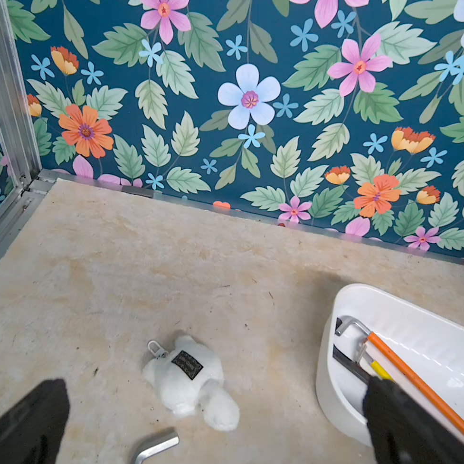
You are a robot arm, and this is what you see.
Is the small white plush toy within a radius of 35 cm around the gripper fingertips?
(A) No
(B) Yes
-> (B) Yes
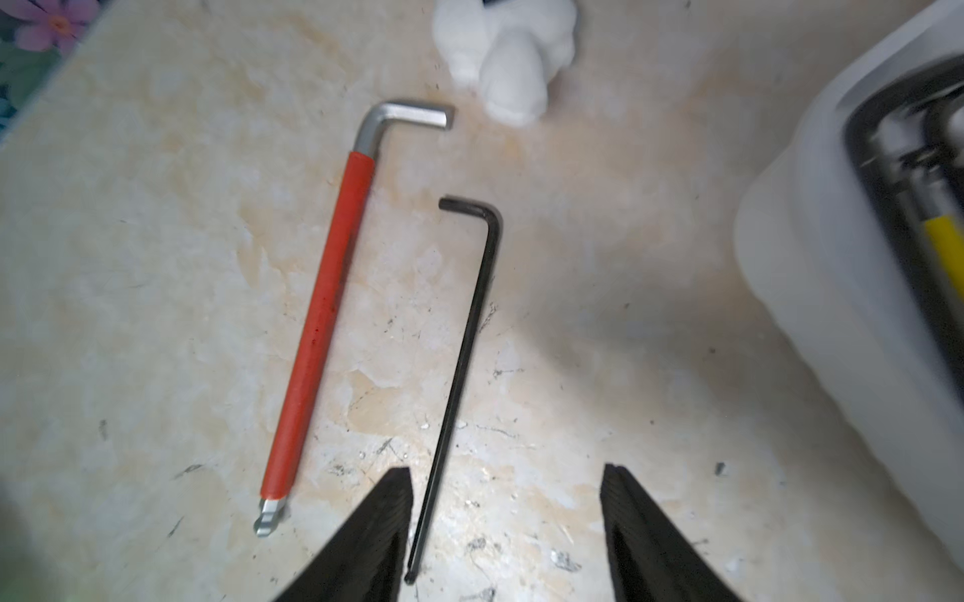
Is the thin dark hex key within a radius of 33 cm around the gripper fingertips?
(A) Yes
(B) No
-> (A) Yes
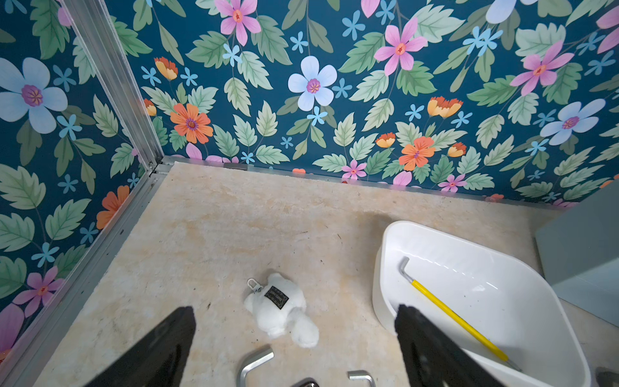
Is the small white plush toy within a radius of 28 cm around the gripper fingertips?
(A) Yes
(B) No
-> (A) Yes
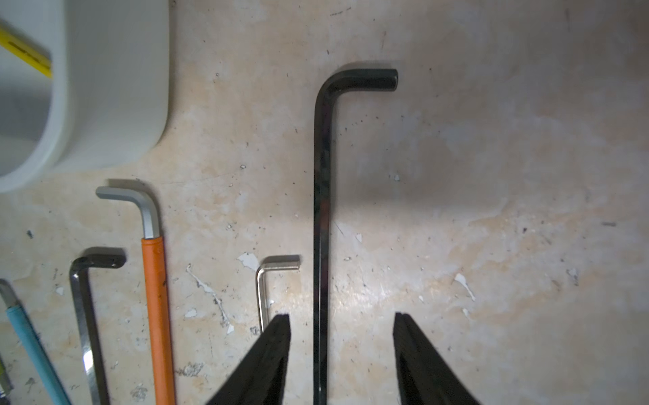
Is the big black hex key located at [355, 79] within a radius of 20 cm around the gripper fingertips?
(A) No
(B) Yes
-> (B) Yes
